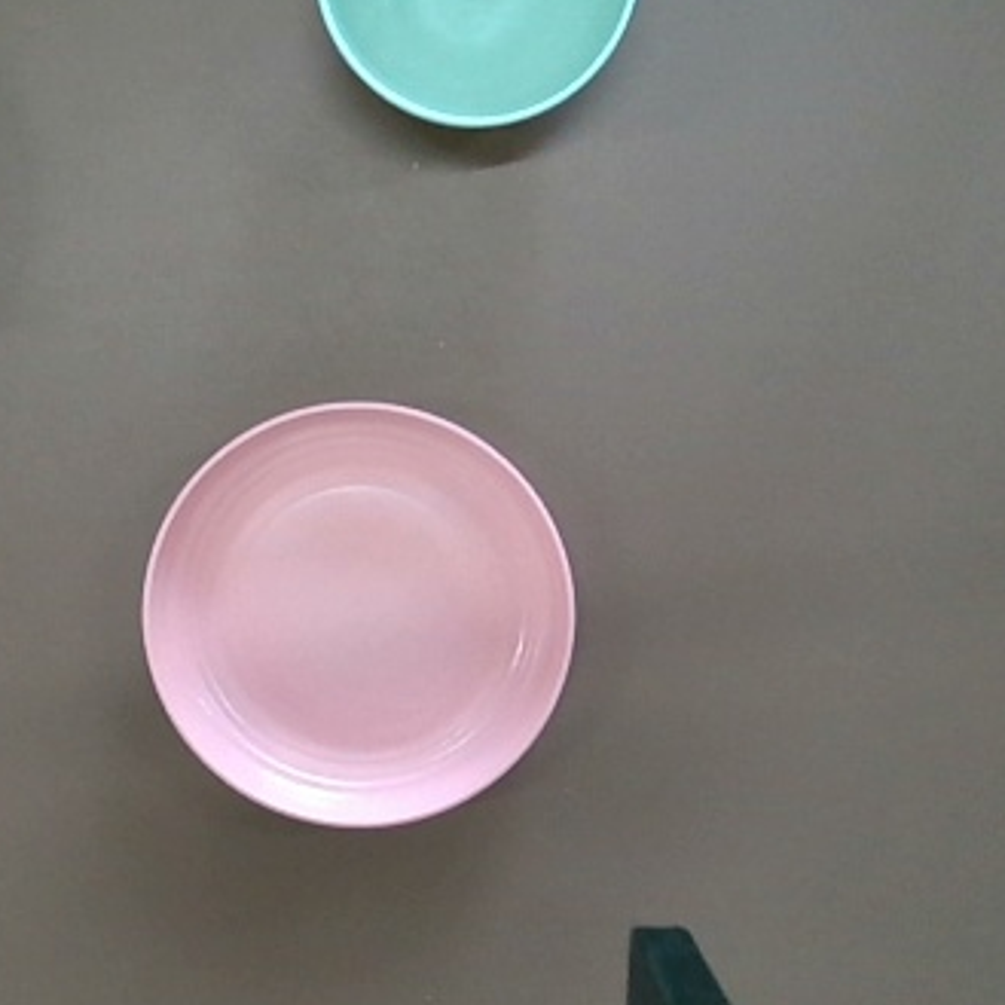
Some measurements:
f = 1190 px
Prompt: Would the pink plate seen at (358, 584) make it through a 0.27 m-wide passage? True or false?
Response: True

Prompt: What is the distance between the camera and the pink plate seen at (358, 584) in meters? Tell me briefly.
Response: Approximately 0.566 m.

